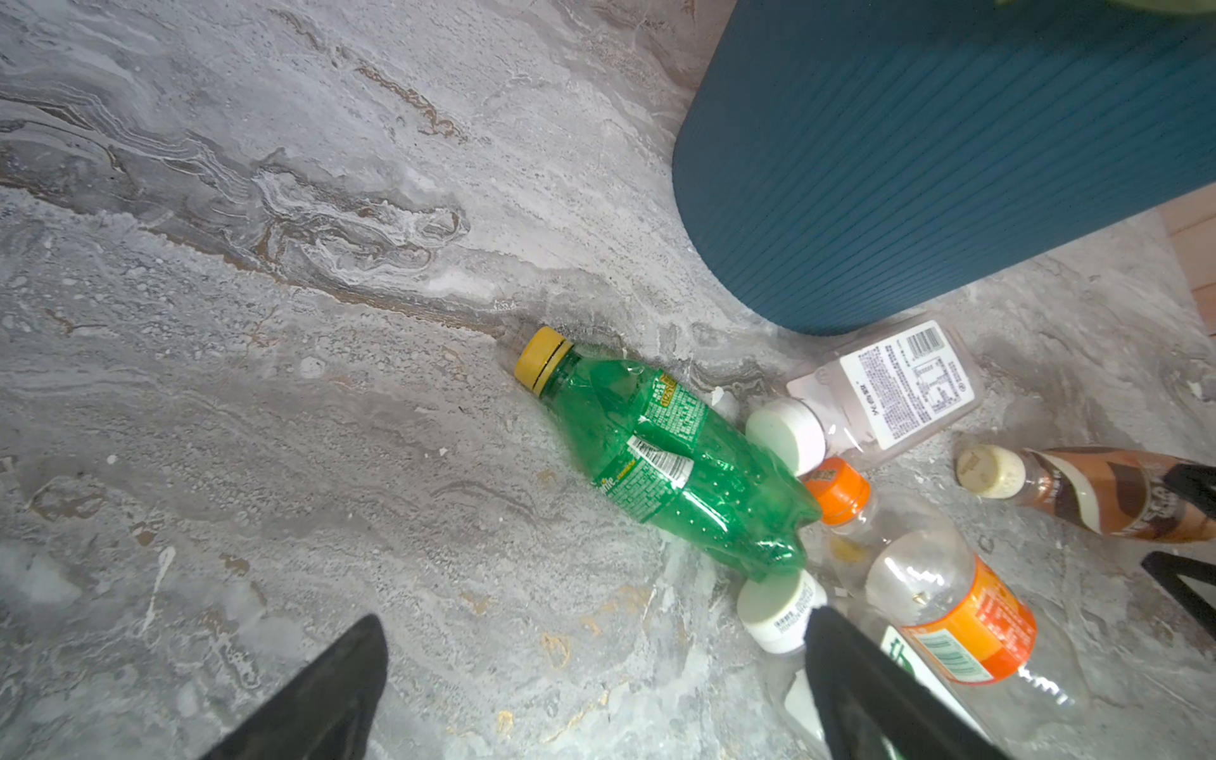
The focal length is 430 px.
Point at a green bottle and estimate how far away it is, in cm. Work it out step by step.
Position in the image: (669, 460)
Edges: (617, 505), (698, 399)
Apparent size = √((698 − 617)² + (505 − 399)²) = 133 px
True size ≈ 6.4 cm
Distance from the camera = focal length × true size ÷ apparent size = 430 × 6.4 ÷ 133 = 20.7 cm
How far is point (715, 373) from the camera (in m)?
0.264
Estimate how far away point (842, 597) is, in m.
0.249
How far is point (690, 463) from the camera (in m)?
0.193
